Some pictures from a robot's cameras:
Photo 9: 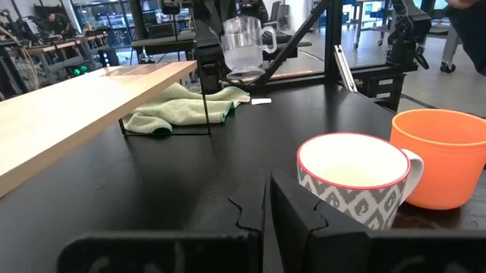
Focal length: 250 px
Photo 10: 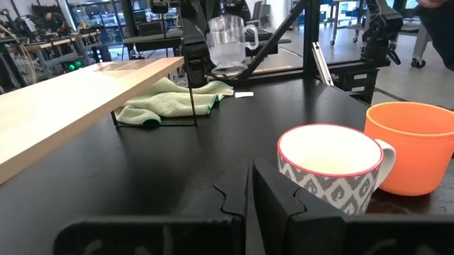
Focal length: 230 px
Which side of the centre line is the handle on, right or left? right
